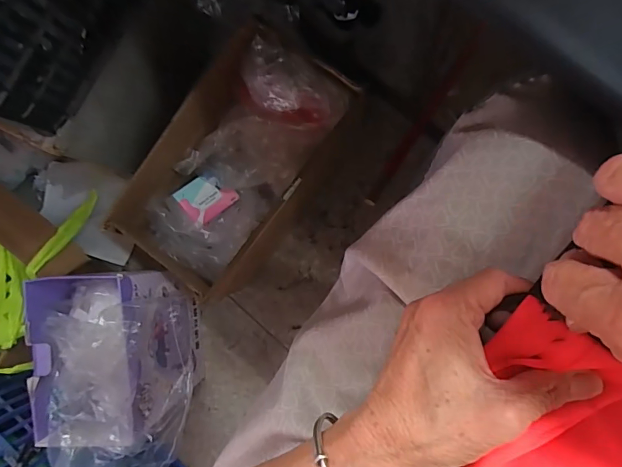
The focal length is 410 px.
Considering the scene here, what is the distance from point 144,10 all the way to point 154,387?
641mm

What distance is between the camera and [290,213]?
37.23 inches

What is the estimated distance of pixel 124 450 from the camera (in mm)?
676

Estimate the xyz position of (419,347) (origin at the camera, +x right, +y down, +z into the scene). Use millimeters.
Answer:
(57, 60, 216)

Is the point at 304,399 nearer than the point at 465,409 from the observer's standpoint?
No

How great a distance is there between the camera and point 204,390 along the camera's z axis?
1019 millimetres

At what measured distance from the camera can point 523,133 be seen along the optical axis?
29.5 centimetres

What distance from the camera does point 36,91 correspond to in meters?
0.542

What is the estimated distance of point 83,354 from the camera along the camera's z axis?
64.1 cm

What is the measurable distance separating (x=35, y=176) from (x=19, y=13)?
2.219ft

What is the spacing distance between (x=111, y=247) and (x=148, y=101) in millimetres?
366

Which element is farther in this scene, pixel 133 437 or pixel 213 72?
pixel 213 72

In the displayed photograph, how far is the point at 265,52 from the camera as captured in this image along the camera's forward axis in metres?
0.689

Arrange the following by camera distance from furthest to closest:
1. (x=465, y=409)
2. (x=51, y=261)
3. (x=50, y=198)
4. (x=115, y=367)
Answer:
(x=50, y=198), (x=51, y=261), (x=115, y=367), (x=465, y=409)

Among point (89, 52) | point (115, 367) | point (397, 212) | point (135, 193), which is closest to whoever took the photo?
point (397, 212)

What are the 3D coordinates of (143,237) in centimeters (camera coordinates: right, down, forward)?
(-30.4, 0.7, 74.6)

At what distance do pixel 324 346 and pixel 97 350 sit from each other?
47.9cm

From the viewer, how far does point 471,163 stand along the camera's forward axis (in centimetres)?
30.7

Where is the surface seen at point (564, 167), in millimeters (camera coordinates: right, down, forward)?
(173, -45, 282)

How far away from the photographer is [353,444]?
0.216m

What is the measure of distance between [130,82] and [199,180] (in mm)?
213

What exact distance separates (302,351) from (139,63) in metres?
0.629

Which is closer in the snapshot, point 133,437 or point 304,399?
point 304,399
